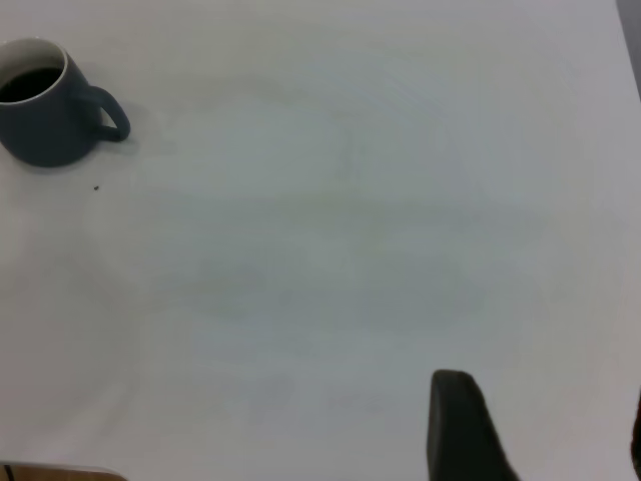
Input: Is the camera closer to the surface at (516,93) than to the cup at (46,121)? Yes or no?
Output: no
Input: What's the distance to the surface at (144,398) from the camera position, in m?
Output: 0.465 m
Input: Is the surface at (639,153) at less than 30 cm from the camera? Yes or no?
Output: no
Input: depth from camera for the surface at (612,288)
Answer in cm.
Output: 51.3 cm
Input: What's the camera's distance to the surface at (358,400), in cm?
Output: 46.5 cm
